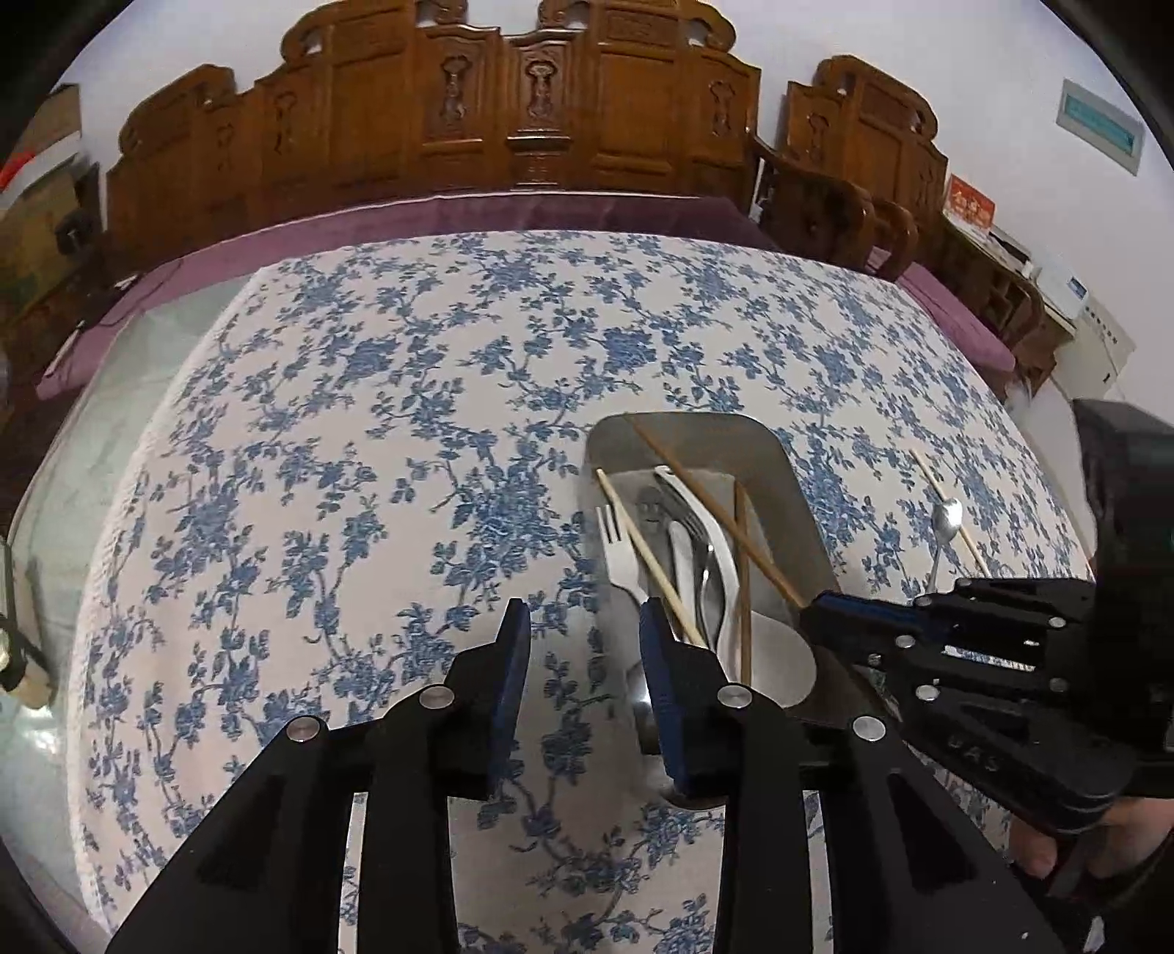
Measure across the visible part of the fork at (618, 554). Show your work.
Physical size: about 5.5 cm
Edges: (606, 505), (629, 595)
Apparent size = sqrt((629 - 606)^2 + (595 - 505)^2) = 93 px
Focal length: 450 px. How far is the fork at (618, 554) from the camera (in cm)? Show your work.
Distance from the camera = focal length * physical size / apparent size = 450 * 5.5 / 93 = 26.6 cm
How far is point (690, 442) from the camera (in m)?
0.284
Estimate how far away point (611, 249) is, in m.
0.510
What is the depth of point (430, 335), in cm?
37.5
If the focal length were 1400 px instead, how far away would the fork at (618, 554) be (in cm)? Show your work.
Distance from the camera = focal length * physical size / apparent size = 1400 * 5.5 / 93 = 82.8 cm
